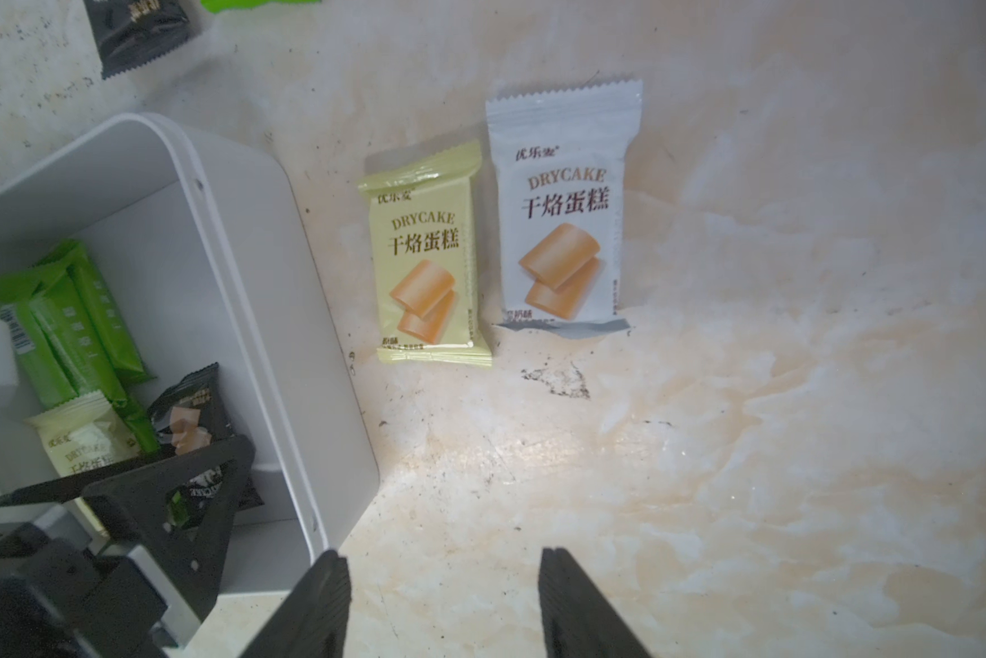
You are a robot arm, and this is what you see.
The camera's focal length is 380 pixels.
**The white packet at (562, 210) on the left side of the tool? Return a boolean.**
false

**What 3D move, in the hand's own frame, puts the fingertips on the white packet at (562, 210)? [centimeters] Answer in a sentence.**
The TCP reaches the white packet at (562, 210) after a tool-frame translation of 4.2 cm to the right, 6.3 cm up and 8.3 cm forward.

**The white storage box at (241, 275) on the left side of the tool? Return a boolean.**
true

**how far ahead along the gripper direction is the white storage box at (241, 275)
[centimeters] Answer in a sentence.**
In the gripper's forward direction, the gap from the tips to the white storage box at (241, 275) measures 7.3 cm.

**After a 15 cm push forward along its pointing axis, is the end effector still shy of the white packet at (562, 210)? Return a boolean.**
false

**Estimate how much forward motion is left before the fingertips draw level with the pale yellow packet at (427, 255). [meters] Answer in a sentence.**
The fingertips would come level with the pale yellow packet at (427, 255) after a forward move of 0.093 m.

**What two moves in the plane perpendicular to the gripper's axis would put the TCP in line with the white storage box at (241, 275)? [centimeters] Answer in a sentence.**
The sideways and vertical offset from the gripper's axis to the white storage box at (241, 275) is 7.8 cm to the left and 4.3 cm up.

